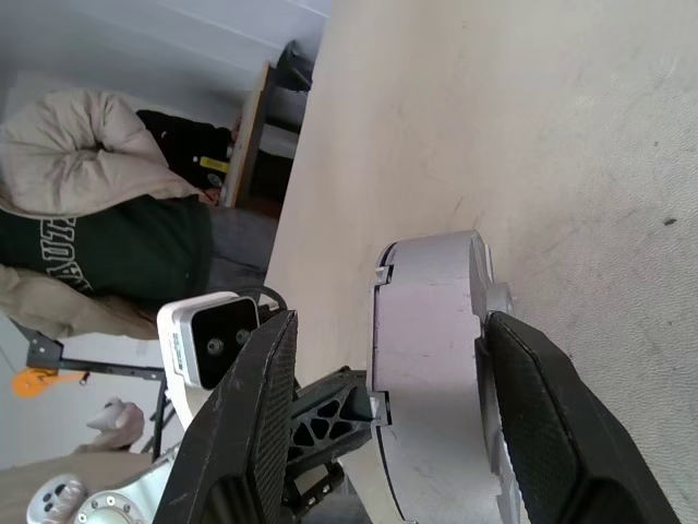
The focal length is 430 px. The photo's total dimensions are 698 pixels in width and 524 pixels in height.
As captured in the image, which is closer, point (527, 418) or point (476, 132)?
point (527, 418)

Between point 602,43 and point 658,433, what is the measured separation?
13.5 centimetres

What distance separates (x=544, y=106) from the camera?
0.180 metres

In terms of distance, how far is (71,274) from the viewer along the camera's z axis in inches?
42.67

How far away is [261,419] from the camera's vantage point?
6.7 cm

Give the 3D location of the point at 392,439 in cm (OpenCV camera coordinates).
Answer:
(1.0, 3.7, 8.8)

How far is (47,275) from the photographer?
1088mm

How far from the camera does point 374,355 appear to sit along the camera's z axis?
0.299 feet

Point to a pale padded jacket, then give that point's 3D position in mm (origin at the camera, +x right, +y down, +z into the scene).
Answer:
(98, 164), at (-599, -230, 1041)

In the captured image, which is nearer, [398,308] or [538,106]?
[398,308]

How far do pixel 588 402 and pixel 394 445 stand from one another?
3.9cm

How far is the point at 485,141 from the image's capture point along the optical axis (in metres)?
0.214

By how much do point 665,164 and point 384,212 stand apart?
19.2 cm

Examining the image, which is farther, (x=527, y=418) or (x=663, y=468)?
(x=663, y=468)

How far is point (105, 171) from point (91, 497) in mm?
988

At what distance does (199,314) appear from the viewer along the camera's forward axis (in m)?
0.200

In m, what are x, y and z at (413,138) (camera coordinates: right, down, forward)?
(0.047, -0.080, 0.287)

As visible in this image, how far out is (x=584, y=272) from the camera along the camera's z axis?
150 mm
